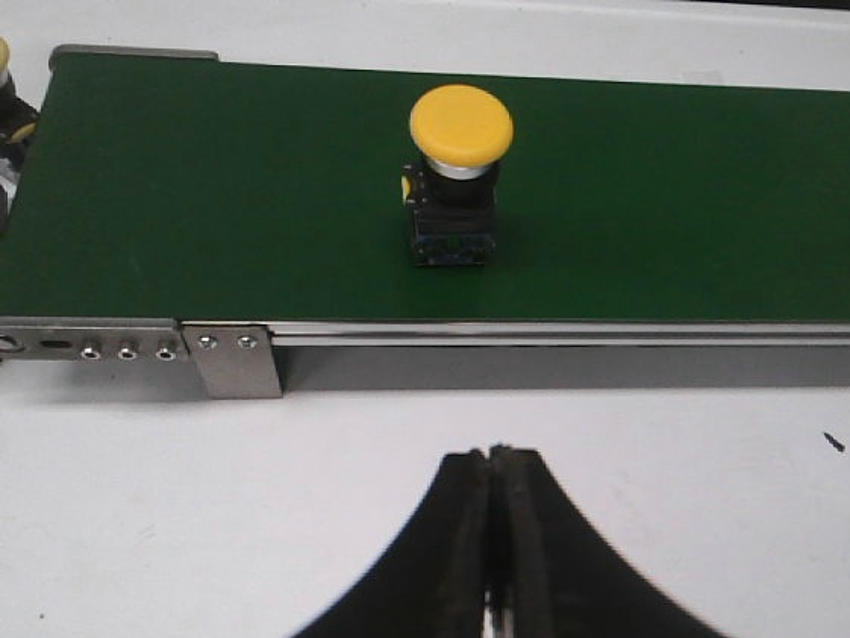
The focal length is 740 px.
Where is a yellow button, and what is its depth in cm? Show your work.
Pixel: (459, 121)
Endpoints: (411, 125), (512, 125)
Size in the image = 512 - 411 = 101 px
Physical size ≈ 3.8 cm
Distance from the camera = focal length * physical size / size in the image = 740 * 3.8 / 101 = 27.8 cm
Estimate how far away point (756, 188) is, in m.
0.376
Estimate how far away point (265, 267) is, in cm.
31.9
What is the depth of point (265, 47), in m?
0.482
